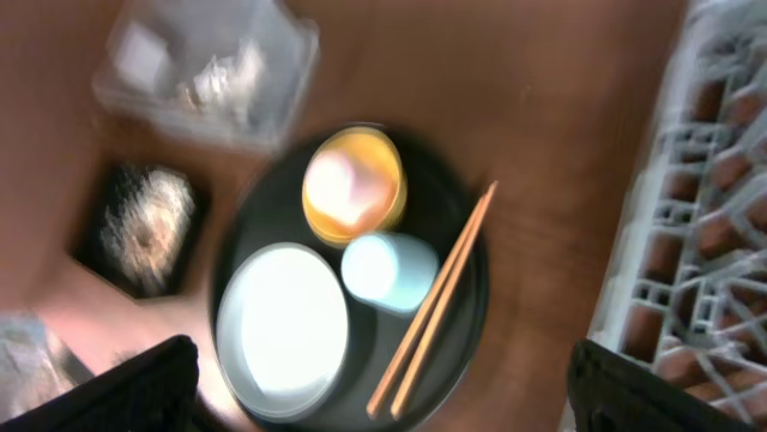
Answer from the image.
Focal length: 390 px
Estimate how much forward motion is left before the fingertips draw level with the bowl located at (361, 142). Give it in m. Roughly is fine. roughly 0.35 metres
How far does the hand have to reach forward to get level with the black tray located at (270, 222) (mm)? roughly 395 millimetres
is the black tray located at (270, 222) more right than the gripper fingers nope
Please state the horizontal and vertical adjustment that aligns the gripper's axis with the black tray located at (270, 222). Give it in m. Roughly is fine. 0.15 metres to the left, then 0.15 metres down
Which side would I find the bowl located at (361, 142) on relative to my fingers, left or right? left
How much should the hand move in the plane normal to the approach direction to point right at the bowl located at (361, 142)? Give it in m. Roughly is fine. 0.02 metres to the left, then 0.03 metres down
